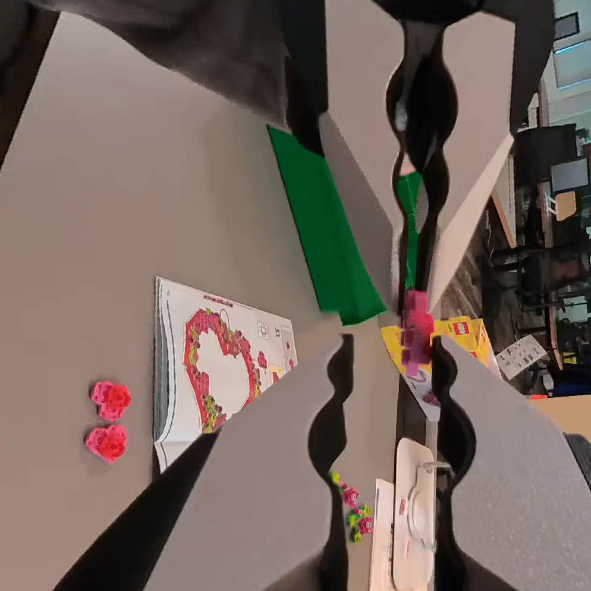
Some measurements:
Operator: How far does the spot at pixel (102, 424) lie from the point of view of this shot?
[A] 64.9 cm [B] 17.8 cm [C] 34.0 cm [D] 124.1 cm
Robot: C
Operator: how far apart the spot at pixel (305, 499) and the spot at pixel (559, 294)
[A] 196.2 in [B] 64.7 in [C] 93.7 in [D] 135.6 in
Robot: A
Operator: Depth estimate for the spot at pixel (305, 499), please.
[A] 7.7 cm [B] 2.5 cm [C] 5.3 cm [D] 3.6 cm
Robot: A
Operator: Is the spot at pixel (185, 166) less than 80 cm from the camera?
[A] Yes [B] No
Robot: A
